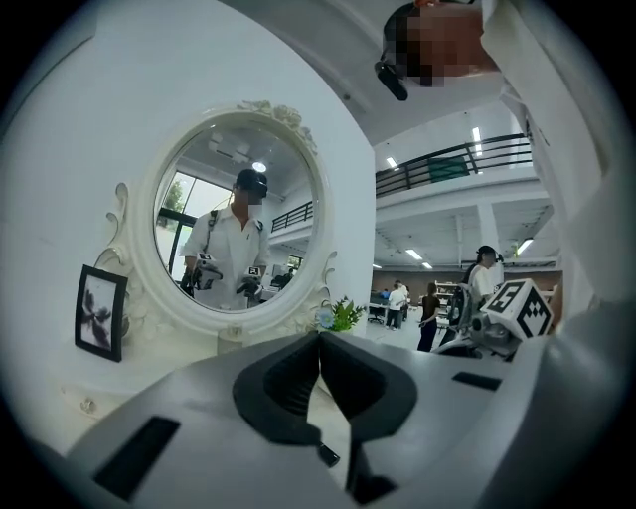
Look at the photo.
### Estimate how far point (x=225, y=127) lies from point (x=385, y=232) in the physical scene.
approx. 154.6in

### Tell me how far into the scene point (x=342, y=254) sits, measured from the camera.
approx. 23.7in

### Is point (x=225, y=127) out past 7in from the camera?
yes

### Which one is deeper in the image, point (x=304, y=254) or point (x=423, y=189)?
point (x=423, y=189)

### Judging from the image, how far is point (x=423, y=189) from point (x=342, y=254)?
approx. 103.3in

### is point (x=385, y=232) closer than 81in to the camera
no

